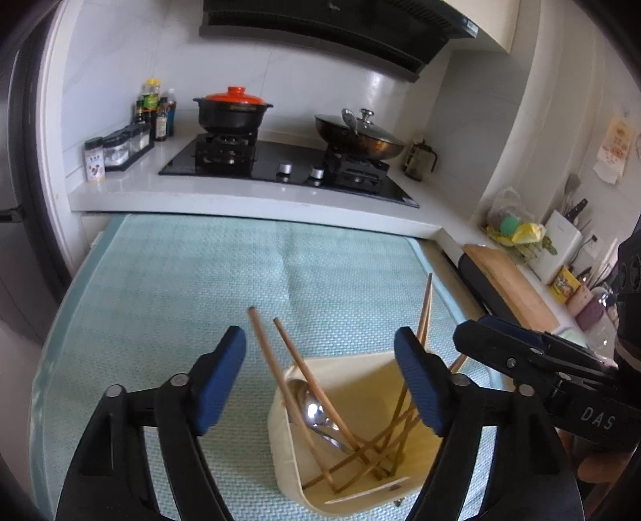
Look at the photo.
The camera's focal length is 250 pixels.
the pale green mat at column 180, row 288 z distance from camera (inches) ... 13.7
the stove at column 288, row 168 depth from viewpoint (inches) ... 24.1
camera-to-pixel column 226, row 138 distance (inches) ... 24.8
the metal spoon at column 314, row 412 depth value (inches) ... 7.2
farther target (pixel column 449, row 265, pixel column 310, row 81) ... pixel column 310, row 81
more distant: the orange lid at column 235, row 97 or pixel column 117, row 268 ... orange lid at column 235, row 97
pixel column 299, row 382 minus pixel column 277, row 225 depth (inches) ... -14.0
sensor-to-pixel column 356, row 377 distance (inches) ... 8.4
